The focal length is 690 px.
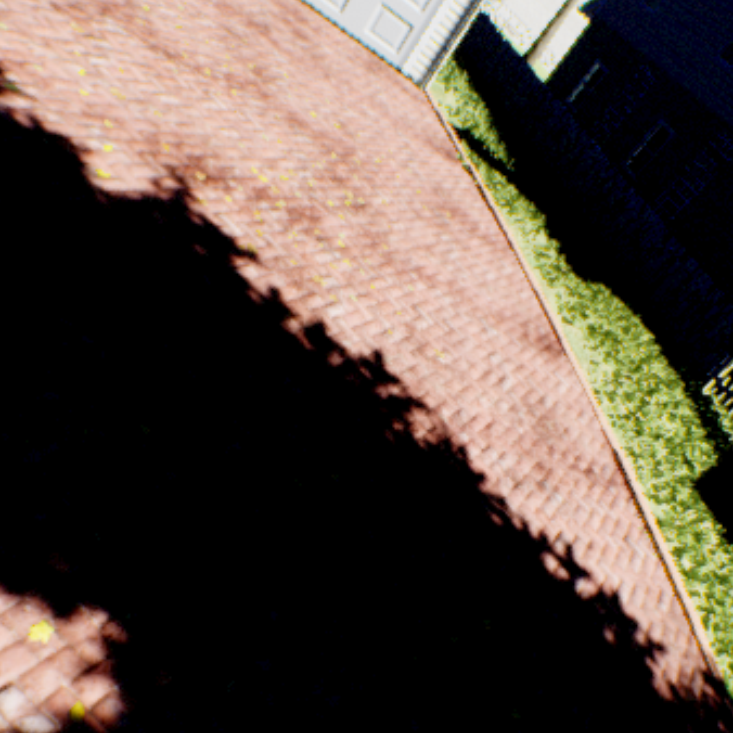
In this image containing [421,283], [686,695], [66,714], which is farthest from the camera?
[421,283]

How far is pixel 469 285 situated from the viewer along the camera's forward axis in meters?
10.0

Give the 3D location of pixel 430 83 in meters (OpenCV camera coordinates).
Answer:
(1.49, -6.22, 16.83)

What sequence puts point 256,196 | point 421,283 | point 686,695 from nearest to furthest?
point 686,695 → point 256,196 → point 421,283

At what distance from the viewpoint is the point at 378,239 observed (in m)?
9.17

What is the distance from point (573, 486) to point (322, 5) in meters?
12.2

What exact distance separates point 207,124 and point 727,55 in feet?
67.5

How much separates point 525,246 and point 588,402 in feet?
14.9

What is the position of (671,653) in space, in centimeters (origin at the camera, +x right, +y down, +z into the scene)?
(318, 300, 677)

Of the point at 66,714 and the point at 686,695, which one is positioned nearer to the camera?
the point at 66,714

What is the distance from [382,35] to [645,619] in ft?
44.8

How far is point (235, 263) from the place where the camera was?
22.2 ft

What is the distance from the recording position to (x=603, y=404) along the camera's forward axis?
10118 mm

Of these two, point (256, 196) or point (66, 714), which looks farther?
point (256, 196)

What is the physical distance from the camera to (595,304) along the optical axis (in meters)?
12.8

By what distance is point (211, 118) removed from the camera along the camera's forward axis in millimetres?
8666

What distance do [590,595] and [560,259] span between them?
831 centimetres

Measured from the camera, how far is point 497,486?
6.91 m

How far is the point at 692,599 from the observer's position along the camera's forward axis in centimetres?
792

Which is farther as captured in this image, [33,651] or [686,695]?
[686,695]

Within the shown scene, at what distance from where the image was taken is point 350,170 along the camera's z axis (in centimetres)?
1025

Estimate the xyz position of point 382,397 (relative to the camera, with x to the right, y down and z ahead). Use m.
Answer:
(0.17, 0.35, 6.75)

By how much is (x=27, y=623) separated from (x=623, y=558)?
6165 millimetres
